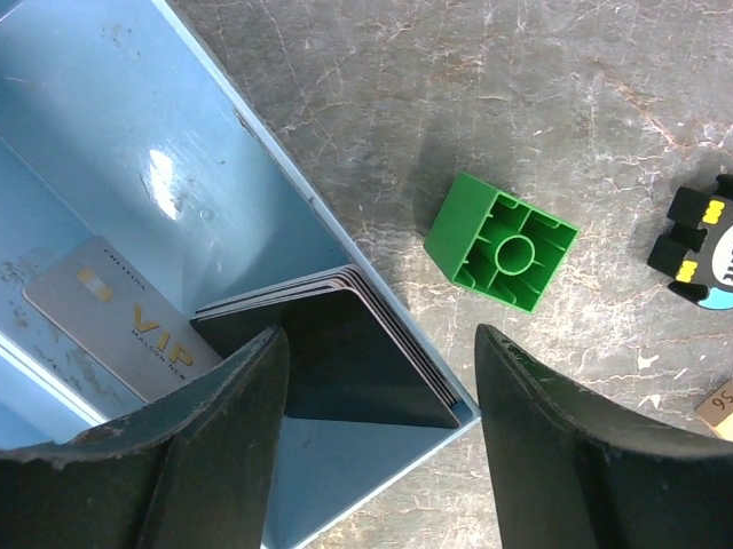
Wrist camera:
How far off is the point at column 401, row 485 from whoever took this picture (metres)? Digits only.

0.235

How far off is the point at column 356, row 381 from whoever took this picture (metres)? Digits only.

0.144

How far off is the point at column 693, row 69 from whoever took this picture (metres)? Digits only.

0.182

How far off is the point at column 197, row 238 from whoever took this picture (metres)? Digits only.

0.178

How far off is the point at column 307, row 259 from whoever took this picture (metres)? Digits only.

0.186

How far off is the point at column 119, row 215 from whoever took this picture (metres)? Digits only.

0.171

